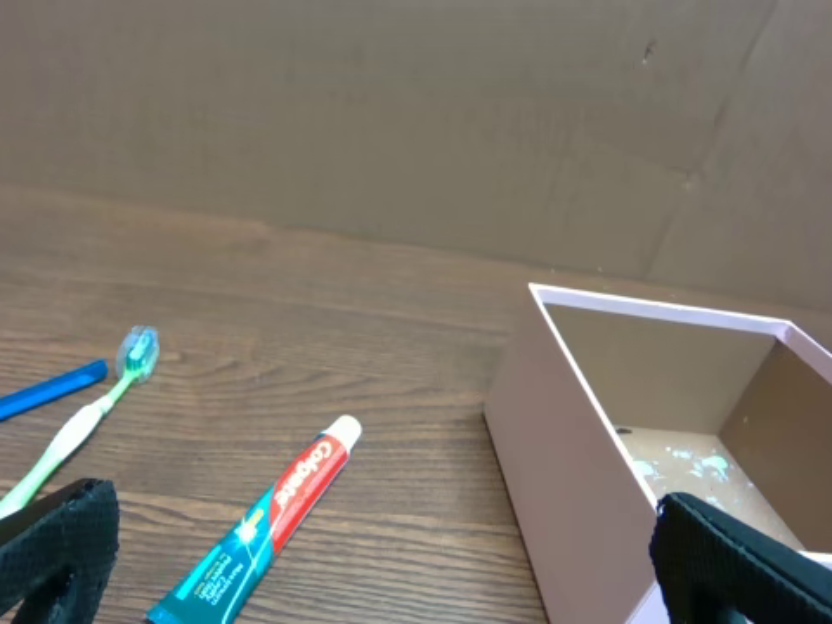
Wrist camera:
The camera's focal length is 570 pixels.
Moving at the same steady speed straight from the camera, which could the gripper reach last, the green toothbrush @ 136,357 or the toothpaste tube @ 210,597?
the green toothbrush
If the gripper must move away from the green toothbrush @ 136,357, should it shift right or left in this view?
right
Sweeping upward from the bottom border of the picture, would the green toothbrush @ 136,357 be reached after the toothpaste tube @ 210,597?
yes
